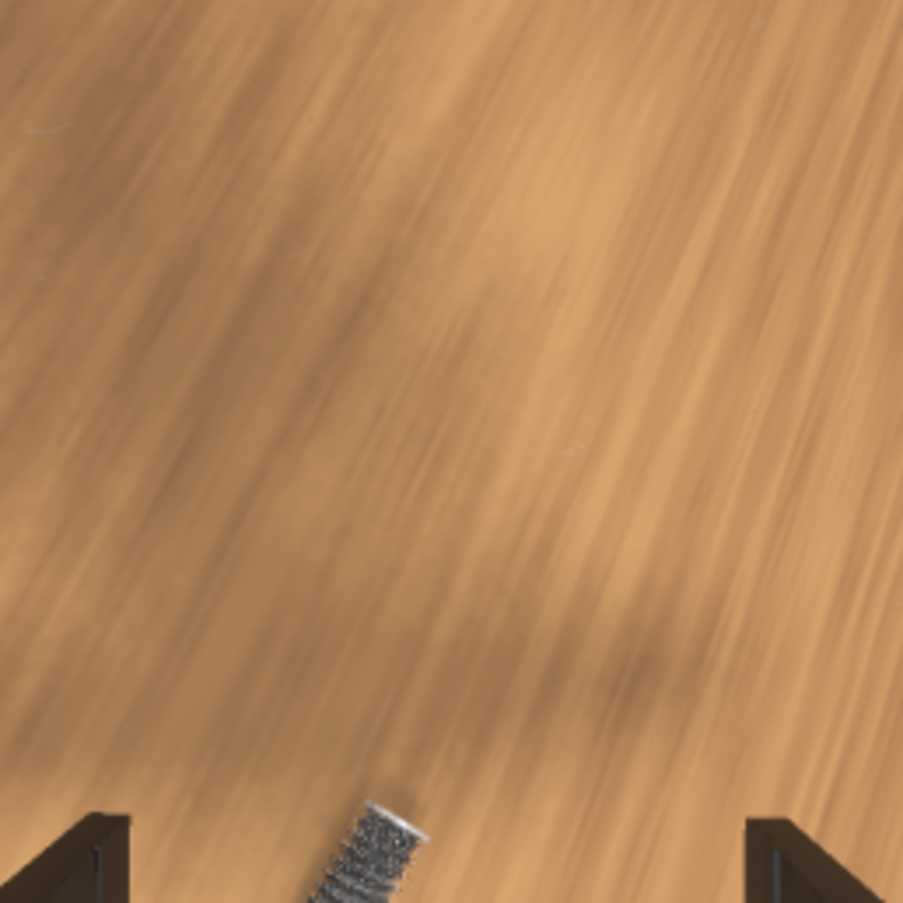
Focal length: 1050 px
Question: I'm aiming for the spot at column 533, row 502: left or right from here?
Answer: It's right for the spot at column 533, row 502.

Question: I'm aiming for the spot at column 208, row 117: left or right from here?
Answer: It's left for the spot at column 208, row 117.

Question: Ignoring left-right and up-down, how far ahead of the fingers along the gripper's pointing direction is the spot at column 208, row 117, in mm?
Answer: That'd be 104 millimeters.

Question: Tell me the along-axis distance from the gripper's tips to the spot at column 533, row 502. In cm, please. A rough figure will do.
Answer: The spot at column 533, row 502 is 13 centimeters ahead.

